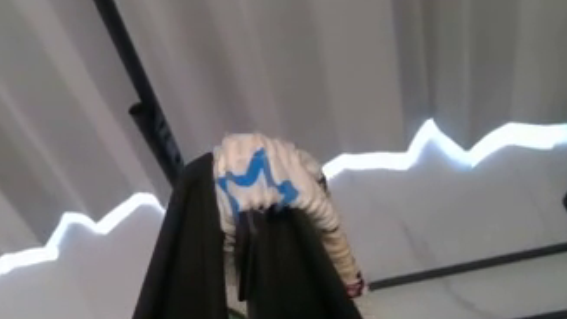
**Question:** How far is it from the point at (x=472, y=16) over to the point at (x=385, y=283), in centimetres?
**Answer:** It comes to 58.6 centimetres.

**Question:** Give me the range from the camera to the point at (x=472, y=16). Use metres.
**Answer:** Somewhere near 1.239 metres.

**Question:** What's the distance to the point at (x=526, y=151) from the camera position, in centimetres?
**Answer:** That's 146.4 centimetres.

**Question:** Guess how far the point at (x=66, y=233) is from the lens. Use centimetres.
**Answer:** It's roughly 148.4 centimetres from the lens.

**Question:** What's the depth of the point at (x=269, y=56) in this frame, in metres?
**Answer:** 1.262 metres or so.

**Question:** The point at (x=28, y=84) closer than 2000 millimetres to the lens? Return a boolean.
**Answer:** True

